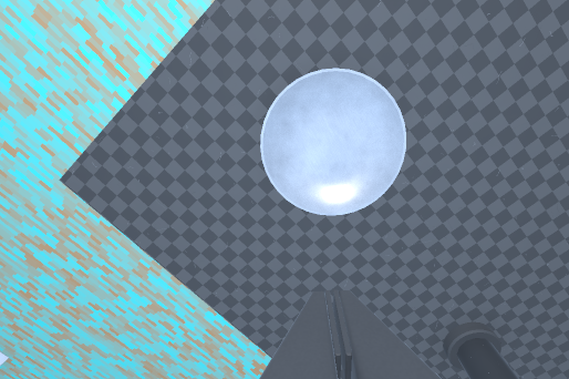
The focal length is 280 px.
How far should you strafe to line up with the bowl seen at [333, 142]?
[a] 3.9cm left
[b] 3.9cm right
[b]
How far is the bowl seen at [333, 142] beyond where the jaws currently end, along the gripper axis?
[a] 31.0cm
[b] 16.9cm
[a]
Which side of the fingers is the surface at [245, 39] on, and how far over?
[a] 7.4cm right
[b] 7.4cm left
[b]
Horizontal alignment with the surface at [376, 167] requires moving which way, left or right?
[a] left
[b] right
[b]
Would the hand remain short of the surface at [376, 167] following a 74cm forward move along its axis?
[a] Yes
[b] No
[b]
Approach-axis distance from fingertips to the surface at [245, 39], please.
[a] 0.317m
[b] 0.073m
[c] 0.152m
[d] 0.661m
[a]
